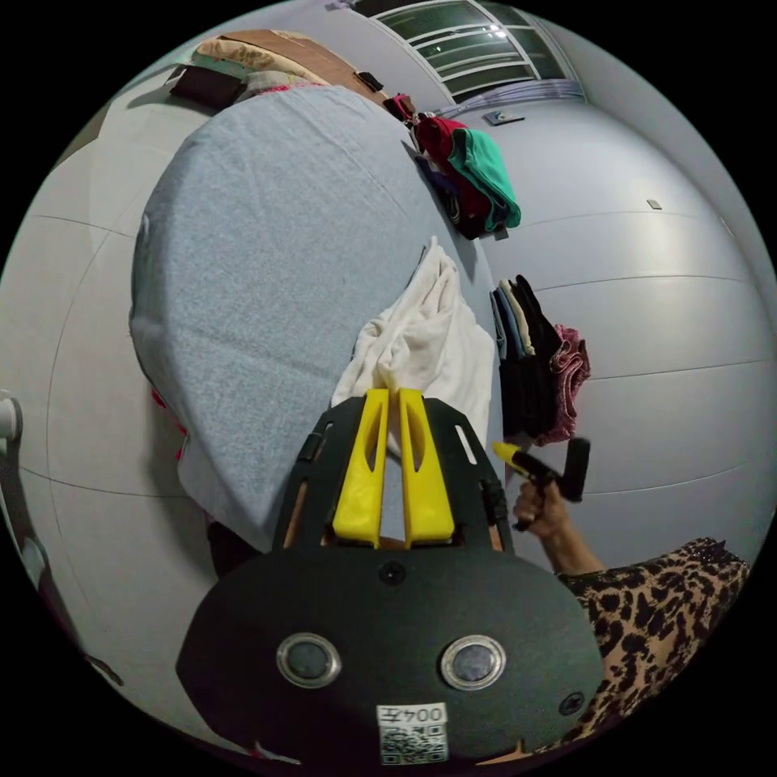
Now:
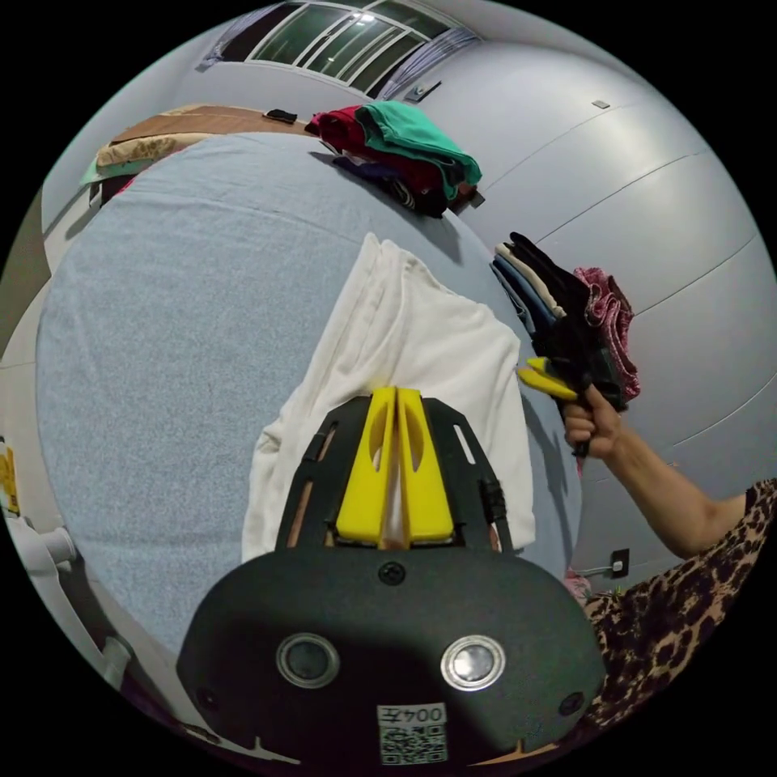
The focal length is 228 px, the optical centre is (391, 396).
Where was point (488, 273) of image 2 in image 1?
[487, 299]
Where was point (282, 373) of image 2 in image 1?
[378, 298]
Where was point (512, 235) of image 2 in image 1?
[518, 276]
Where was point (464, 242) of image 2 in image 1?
[478, 266]
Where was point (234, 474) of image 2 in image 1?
[345, 340]
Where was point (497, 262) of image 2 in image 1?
[496, 293]
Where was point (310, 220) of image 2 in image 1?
[400, 205]
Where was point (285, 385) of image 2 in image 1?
[378, 306]
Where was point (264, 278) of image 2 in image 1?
[376, 233]
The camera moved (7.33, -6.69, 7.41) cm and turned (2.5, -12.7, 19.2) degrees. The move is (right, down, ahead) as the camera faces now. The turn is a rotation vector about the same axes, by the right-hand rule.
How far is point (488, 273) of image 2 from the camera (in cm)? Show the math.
In image 1: (487, 299)
Lens distortion: too large to triangulate
Depth by eye: about 59.2 cm
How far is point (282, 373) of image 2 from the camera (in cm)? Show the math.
In image 1: (378, 298)
Lens distortion: too large to triangulate
Depth by eye: about 13.3 cm
